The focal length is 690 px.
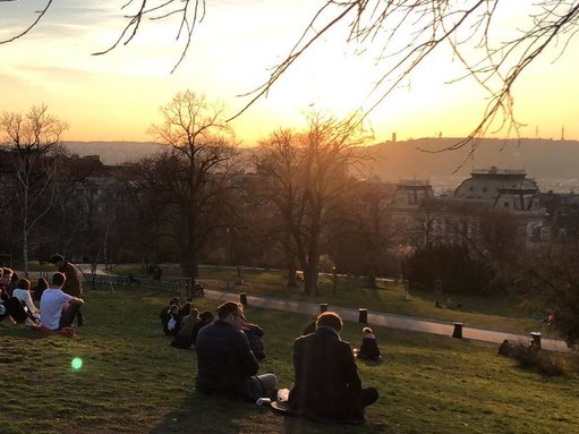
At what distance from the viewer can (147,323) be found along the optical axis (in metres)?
18.6

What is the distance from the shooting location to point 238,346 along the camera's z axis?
7.96m

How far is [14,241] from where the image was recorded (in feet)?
133

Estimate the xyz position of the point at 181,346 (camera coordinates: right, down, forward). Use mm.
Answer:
(-2048, 2457, 12929)

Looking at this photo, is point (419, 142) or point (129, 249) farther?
point (129, 249)

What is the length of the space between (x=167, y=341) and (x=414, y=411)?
22.1 ft

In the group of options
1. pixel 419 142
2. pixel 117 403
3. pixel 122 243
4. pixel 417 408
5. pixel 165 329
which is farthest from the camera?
pixel 122 243

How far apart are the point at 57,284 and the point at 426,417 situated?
23.4ft

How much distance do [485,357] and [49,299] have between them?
14538 mm

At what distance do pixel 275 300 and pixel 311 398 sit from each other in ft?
103

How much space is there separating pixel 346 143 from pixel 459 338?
2564cm

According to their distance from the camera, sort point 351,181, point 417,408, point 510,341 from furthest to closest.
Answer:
1. point 351,181
2. point 510,341
3. point 417,408

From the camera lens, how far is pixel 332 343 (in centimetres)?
730

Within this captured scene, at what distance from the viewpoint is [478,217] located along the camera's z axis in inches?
2839

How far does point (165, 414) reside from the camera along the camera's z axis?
7099 mm

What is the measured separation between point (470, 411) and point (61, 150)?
139ft

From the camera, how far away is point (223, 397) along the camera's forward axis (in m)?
8.14

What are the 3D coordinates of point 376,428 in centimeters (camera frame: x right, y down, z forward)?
(94, 232, 764)

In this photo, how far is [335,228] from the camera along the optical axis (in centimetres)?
4630

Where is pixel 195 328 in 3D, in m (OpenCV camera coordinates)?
(-1.77, 2.09, 12.82)

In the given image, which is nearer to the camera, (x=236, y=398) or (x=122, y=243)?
(x=236, y=398)

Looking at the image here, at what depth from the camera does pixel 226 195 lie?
1786 inches

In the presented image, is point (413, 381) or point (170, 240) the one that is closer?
point (413, 381)
